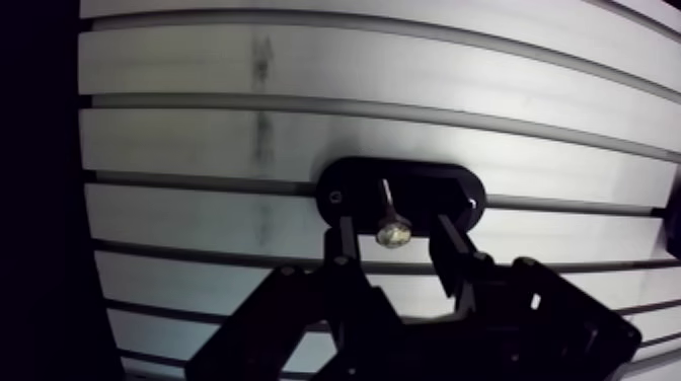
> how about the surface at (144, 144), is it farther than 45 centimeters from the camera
No
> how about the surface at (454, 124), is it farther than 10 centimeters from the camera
Yes
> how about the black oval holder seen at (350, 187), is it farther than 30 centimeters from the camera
No
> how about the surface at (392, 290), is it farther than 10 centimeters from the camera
Yes
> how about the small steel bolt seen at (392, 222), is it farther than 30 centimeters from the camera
No
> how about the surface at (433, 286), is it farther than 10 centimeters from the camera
Yes
